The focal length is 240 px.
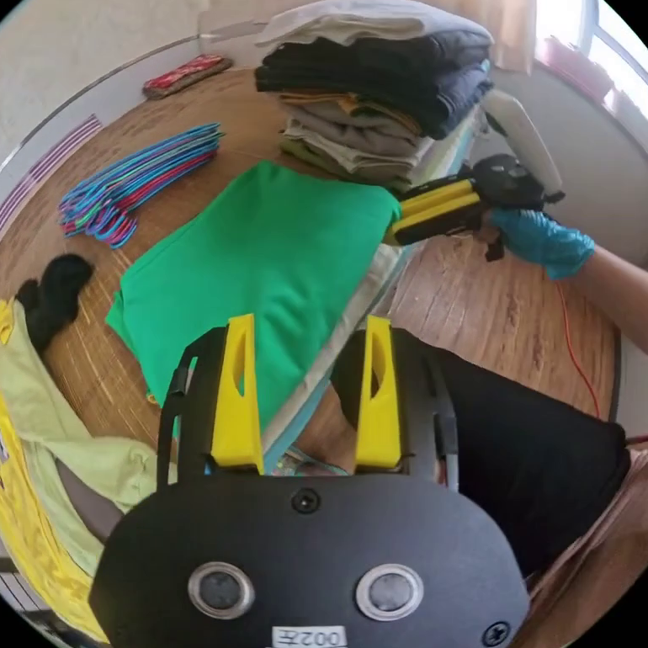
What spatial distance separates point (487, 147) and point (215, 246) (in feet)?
5.591

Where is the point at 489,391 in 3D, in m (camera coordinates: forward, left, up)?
(0.225, -0.186, -0.077)

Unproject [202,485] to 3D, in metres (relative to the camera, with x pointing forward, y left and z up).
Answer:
(0.047, 0.030, -0.041)

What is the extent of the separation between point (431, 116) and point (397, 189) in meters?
0.157

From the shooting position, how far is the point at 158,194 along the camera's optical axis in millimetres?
436

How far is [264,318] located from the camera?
25.0 cm

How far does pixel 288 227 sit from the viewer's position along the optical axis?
29.1 cm

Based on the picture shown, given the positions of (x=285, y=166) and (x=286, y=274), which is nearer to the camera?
(x=286, y=274)

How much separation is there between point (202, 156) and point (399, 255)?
1.702ft

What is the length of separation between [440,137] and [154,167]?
548 mm

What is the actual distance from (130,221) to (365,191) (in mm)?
482

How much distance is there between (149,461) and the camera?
21.2 centimetres

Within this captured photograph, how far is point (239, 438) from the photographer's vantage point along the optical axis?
0.065m

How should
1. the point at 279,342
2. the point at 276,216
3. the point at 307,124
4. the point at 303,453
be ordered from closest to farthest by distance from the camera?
1. the point at 279,342
2. the point at 276,216
3. the point at 307,124
4. the point at 303,453

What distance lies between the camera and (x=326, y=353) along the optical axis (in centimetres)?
28.3

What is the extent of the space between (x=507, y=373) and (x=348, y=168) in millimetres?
1053

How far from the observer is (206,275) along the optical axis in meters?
0.289

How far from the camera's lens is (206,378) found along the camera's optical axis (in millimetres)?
82

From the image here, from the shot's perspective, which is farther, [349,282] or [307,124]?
[307,124]

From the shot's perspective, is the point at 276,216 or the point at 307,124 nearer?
the point at 276,216

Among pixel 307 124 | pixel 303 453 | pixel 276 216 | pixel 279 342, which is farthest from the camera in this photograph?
pixel 303 453

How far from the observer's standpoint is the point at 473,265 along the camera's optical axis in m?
1.073

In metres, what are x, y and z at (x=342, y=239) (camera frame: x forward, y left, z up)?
(0.268, -0.023, 0.099)
